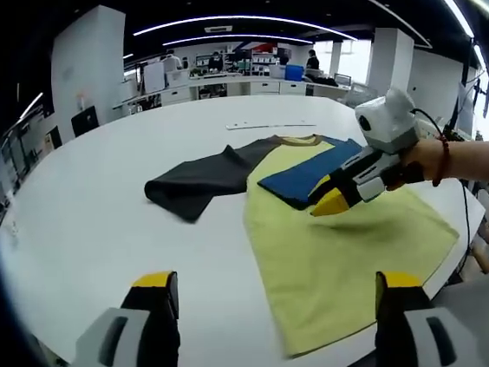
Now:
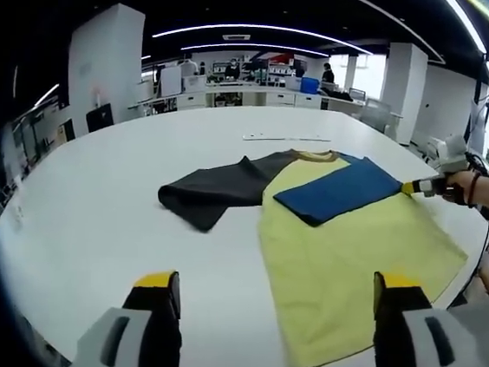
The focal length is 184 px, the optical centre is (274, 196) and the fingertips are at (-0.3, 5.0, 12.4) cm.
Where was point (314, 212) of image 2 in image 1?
[299, 195]
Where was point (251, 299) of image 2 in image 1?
[242, 287]
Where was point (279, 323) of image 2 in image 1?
[271, 308]
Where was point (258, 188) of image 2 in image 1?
[242, 176]
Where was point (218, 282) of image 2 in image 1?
[208, 271]
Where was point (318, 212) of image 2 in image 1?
[303, 195]
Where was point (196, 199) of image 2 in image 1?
[182, 191]
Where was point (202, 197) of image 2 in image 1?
[188, 189]
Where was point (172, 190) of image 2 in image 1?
[159, 184]
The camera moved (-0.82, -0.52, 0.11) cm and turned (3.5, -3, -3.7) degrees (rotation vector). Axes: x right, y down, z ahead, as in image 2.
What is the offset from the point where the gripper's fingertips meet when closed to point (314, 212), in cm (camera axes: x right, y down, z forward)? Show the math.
Match in image 1: (299, 195)
Lens distortion: small
Without the rotation = (299, 195) rotated by (-3.5, 3, 3.7) degrees = (309, 208)
Parallax in x = 309 - 314 = -5 px, too small to triangulate
Depth ~ 27.6 cm
Right of the camera = (x - centre x) * depth / focal length = (314 - 274) * 27.6 / 184 = 6.0 cm
Down from the camera = (y - centre y) * depth / focal length = (212 - 196) * 27.6 / 184 = 2.4 cm
From the fingertips = (right, down, depth) - fingertips = (6.0, 2.4, 27.6) - (-0.3, 5.0, 12.4) = (6.3, -2.6, 15.2) cm
Between the fingers? no
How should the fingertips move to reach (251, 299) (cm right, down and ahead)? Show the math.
Match in image 1: (242, 287)
Lens distortion: too large to triangulate
Depth ~ 16.7 cm
Right of the camera ~ -2.3 cm
Down from the camera ~ 10.6 cm
From the fingertips = (right, down, depth) - fingertips = (-2.3, 10.6, 16.7) - (-0.3, 5.0, 12.4) = (-2.0, 5.6, 4.3) cm
Between the fingers? no
